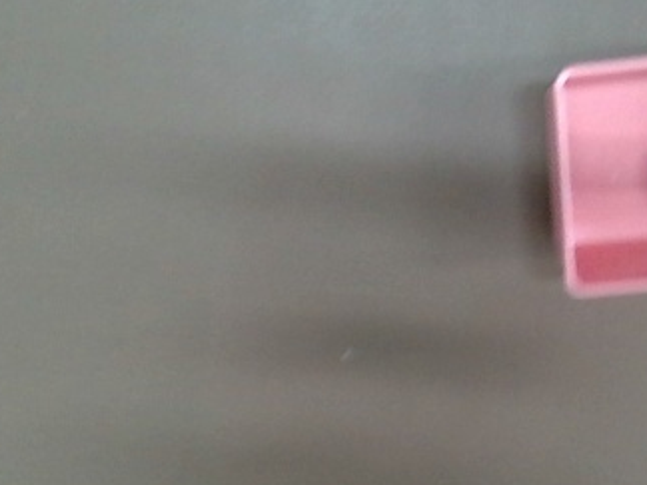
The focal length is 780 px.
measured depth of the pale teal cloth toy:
not found
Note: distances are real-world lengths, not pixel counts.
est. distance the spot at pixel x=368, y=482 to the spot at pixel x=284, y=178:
19.6 cm
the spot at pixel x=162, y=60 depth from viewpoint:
44.1 cm
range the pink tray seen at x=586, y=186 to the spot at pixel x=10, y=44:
33.1 cm
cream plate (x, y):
no cream plate in this image
